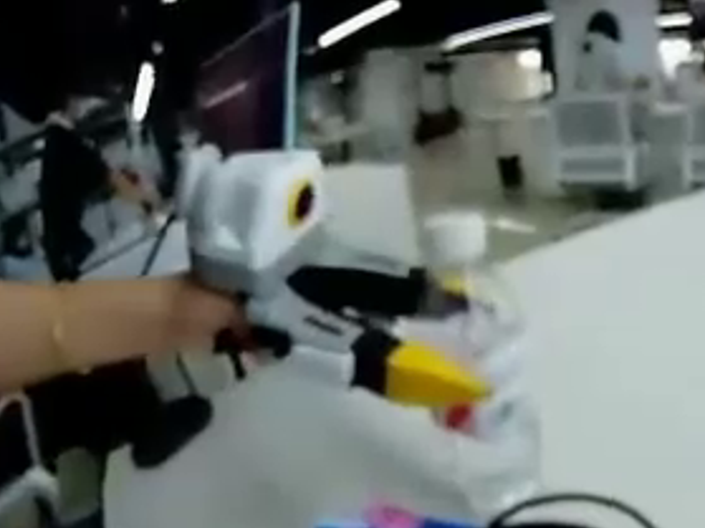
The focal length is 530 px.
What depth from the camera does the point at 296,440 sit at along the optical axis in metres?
0.437

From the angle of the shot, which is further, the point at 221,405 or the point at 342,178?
the point at 342,178

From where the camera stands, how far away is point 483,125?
16.807ft

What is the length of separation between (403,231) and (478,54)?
12.714 ft

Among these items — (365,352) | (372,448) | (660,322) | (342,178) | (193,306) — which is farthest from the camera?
(342,178)

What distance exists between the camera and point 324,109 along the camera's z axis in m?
5.629

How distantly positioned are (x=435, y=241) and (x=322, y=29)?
592.4 cm

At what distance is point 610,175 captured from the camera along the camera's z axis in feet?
8.950

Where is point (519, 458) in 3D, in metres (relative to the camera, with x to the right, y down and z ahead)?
(0.090, 0.108, 0.272)

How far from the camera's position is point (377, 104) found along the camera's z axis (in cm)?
557.9

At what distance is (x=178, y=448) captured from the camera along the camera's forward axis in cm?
48.1

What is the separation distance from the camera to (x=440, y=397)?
25.5 cm

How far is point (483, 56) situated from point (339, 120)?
63.58 inches

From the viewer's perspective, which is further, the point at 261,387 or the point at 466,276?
the point at 261,387

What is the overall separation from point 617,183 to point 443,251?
2.845 m

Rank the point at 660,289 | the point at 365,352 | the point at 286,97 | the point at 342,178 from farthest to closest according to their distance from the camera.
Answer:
1. the point at 342,178
2. the point at 286,97
3. the point at 660,289
4. the point at 365,352

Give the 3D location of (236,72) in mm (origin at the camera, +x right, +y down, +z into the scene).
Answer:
(-181, -268, 716)

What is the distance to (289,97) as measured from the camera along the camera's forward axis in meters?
0.595

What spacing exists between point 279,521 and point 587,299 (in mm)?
399

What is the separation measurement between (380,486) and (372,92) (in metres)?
5.579

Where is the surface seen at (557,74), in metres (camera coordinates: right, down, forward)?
(1.966, -2.063, 5.117)

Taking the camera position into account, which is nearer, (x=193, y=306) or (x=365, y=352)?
(x=365, y=352)

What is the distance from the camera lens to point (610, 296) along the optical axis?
0.535m
